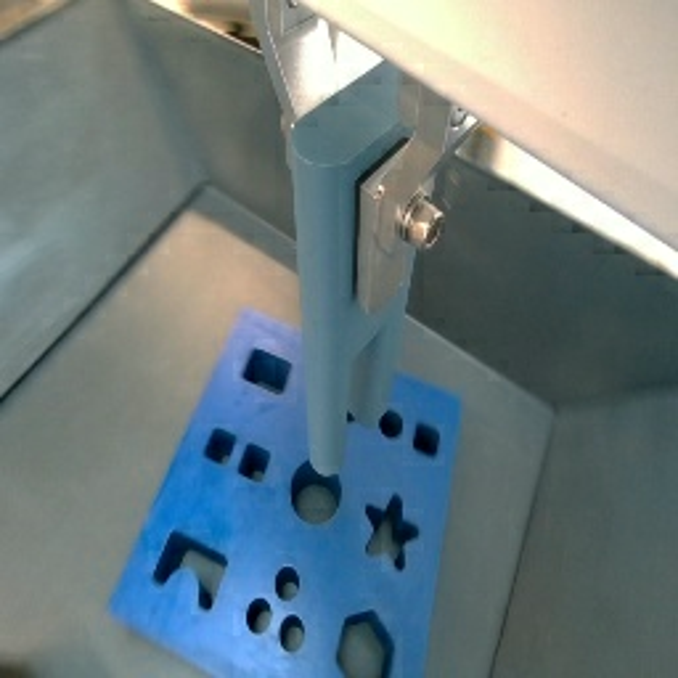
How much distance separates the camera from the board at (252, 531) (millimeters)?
Roughly 331 millimeters.
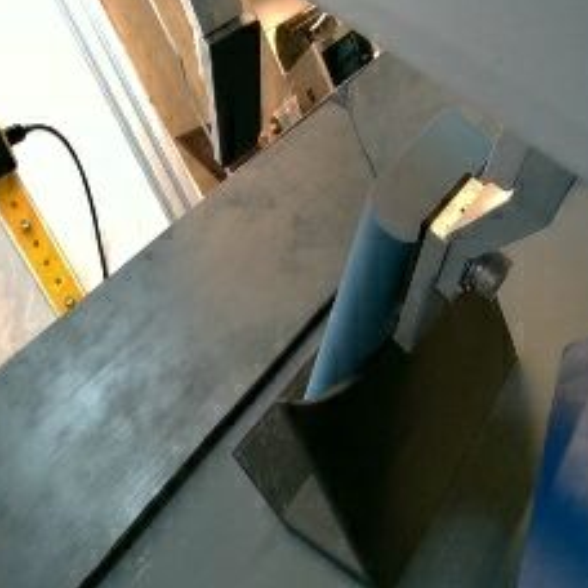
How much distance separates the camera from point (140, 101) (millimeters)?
Roughly 534 millimeters.
